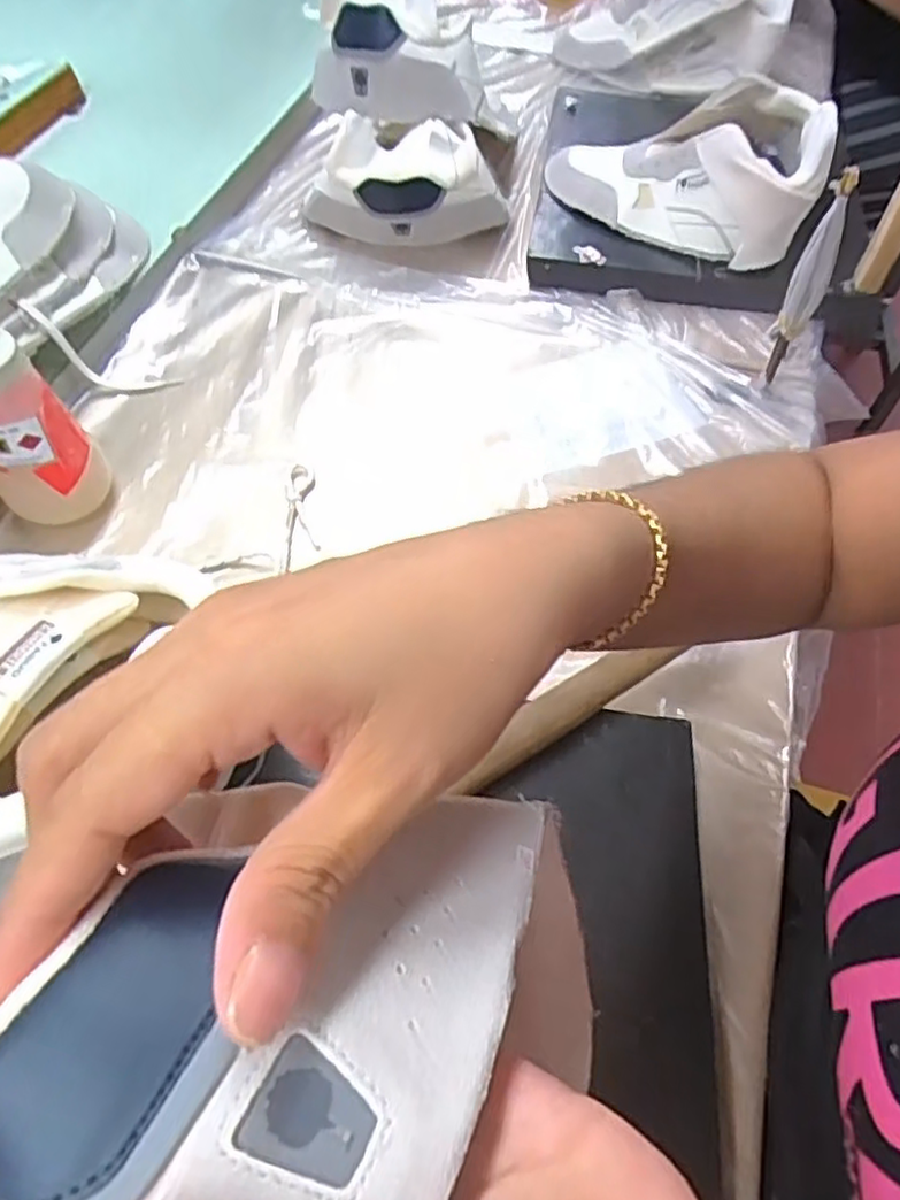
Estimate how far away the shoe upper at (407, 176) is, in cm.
66.8
